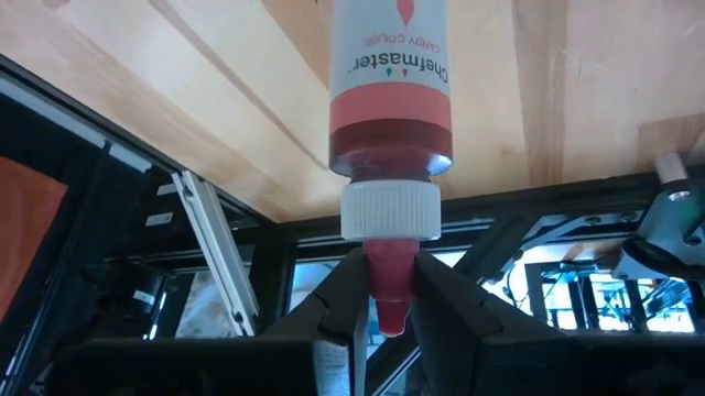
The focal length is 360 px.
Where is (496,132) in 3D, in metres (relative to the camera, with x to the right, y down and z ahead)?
(0.082, -0.039, 0.205)

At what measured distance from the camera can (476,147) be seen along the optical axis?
22.0 cm

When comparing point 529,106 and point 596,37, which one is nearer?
point 596,37

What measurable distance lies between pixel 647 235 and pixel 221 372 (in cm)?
30.5

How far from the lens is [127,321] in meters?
0.434

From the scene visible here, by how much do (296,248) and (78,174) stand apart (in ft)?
5.708

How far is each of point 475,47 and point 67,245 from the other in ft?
6.258

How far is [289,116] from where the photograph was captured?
0.207 metres

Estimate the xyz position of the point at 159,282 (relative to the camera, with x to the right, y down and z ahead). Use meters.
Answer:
(-0.257, 0.109, 0.470)

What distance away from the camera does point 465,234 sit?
28.8 centimetres

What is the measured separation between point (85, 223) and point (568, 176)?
1932 mm

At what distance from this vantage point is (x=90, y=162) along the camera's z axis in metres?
1.664

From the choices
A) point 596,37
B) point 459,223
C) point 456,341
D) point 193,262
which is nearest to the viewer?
point 456,341

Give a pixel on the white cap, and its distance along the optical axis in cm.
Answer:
(390, 211), 9.0 cm

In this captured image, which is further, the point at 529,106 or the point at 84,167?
the point at 84,167

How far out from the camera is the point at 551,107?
183mm

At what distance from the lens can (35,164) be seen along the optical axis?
145.3cm

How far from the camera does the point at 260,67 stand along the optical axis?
0.573 feet
